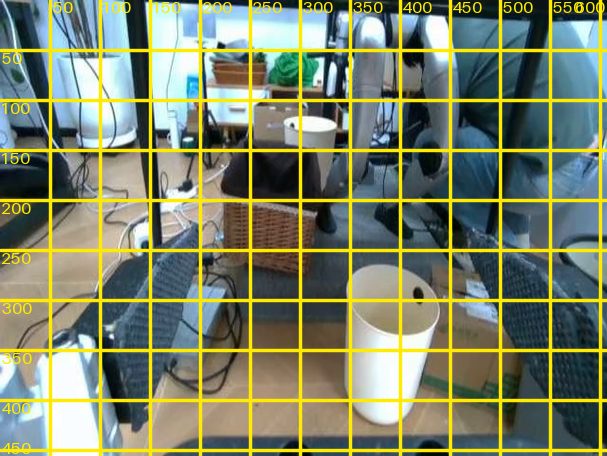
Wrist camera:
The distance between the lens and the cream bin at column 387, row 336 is 67.5 cm.
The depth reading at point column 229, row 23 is 238.3 cm.
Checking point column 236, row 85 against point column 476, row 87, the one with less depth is point column 476, row 87.
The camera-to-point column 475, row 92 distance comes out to 113.4 cm.
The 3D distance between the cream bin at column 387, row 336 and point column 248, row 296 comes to 51.9 cm.
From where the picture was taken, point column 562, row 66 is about 93.7 cm away.
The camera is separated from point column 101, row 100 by 209.0 cm.
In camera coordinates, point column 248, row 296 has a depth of 104.3 cm.
